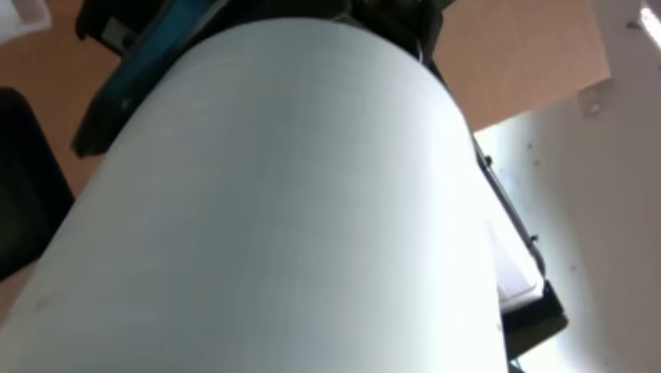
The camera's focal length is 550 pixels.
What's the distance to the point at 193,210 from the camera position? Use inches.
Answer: 2.5 inches
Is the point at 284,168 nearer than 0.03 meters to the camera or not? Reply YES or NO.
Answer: NO
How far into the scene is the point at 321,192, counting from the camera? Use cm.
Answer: 6.7 centimeters
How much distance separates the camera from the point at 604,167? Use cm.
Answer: 377.9 centimeters
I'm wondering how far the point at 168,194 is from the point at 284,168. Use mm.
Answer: 15 millimeters
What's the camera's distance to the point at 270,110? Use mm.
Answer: 78 millimeters
